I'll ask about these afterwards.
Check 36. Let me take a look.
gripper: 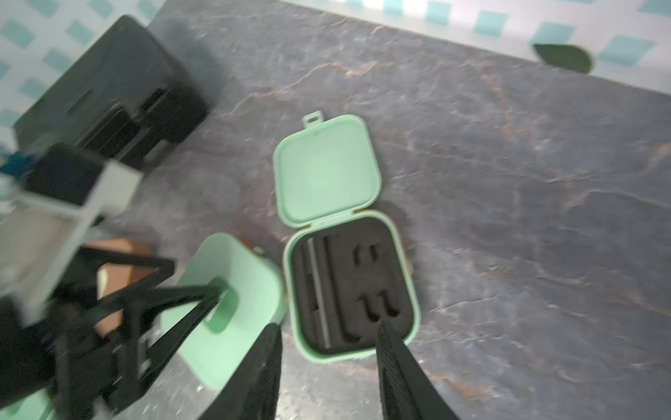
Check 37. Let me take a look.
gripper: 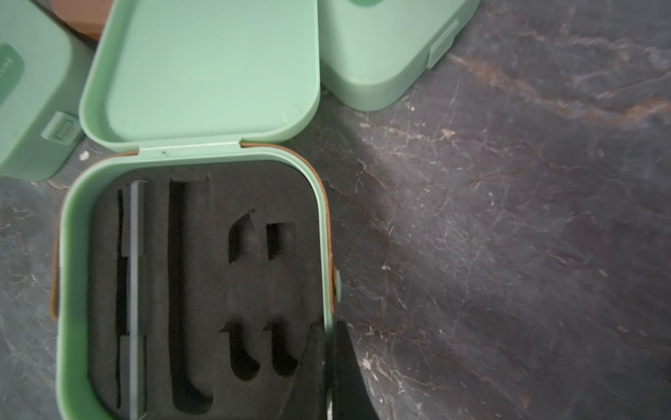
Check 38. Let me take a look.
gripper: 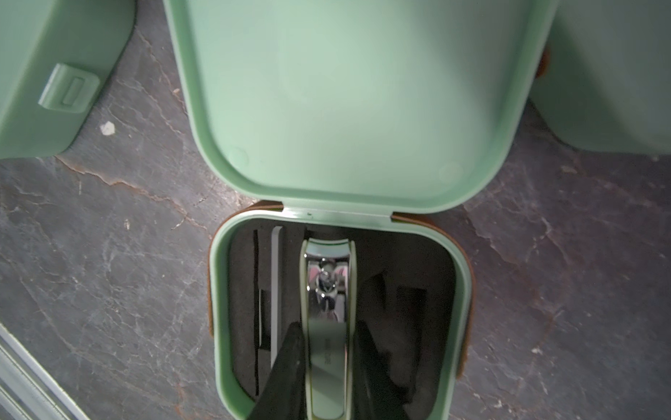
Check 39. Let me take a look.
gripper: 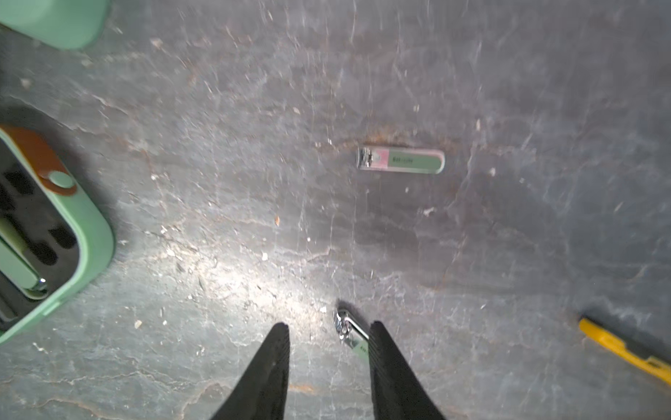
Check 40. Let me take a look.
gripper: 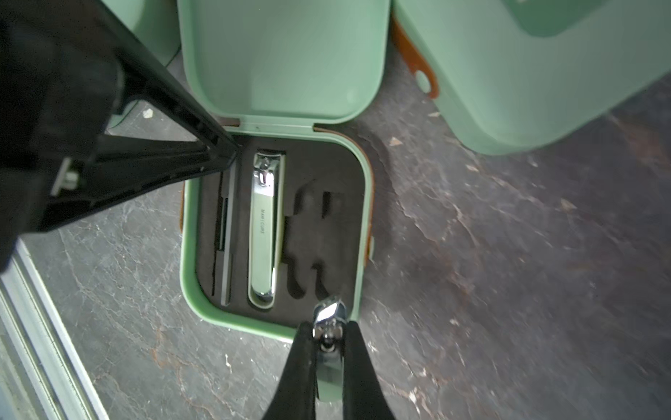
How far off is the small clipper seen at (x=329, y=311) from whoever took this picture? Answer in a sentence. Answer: The small clipper seen at (x=329, y=311) sits about 3.6 inches away.
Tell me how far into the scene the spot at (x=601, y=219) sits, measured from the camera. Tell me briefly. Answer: 4.9 inches, roughly.
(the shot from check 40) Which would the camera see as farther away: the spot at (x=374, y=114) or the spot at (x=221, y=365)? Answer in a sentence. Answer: The farther one is the spot at (x=221, y=365).
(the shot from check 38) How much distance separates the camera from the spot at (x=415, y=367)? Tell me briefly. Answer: Depth: 4.5 inches.
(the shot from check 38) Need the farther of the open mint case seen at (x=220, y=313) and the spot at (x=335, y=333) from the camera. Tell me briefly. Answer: Farther: the open mint case seen at (x=220, y=313)
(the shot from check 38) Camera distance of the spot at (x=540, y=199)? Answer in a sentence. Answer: I'd say 4.1 inches.
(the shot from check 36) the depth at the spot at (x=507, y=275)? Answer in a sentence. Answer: That's 8.1 inches.
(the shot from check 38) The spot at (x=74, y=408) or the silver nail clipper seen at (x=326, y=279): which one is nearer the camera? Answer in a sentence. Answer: The closer one is the silver nail clipper seen at (x=326, y=279).
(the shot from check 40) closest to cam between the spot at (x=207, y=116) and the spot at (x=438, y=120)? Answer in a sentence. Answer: The closer one is the spot at (x=207, y=116).
